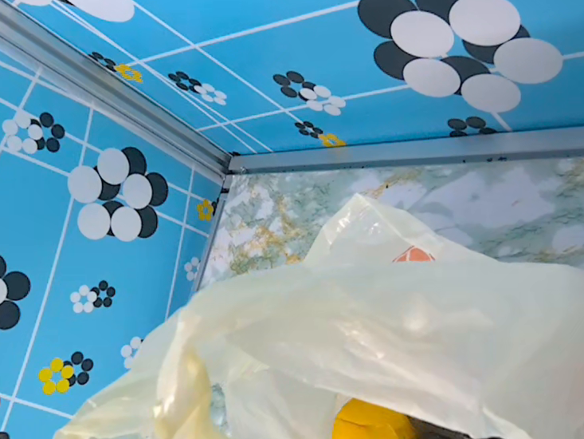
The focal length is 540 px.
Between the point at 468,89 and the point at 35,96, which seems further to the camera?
the point at 35,96

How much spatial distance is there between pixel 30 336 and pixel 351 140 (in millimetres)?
486

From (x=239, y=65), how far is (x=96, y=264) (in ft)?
1.119

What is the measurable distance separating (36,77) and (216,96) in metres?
0.229

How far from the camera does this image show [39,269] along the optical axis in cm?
71.2

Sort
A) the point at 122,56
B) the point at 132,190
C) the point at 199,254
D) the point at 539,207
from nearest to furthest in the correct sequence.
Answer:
the point at 539,207 → the point at 122,56 → the point at 132,190 → the point at 199,254

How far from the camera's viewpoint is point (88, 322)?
2.483 feet

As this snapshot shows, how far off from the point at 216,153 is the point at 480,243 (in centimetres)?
48.3

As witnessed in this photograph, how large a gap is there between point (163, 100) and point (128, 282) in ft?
0.827

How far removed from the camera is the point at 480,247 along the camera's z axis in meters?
0.511

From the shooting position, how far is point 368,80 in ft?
1.889

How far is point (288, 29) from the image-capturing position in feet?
1.789

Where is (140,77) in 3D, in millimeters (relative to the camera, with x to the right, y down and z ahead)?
(-194, -168, 728)

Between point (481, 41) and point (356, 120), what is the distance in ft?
0.661

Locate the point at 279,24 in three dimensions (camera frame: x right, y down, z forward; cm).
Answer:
(-1.0, -17.1, 54.3)

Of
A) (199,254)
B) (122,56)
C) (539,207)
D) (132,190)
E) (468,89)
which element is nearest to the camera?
(539,207)

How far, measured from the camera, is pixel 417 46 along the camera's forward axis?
504mm

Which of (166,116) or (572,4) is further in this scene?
(166,116)

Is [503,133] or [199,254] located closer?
[503,133]

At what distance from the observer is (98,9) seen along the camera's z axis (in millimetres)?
616

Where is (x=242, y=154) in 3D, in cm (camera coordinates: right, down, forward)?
(-7.3, -8.9, 85.5)

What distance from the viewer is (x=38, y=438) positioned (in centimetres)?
70.3

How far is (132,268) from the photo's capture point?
804 millimetres
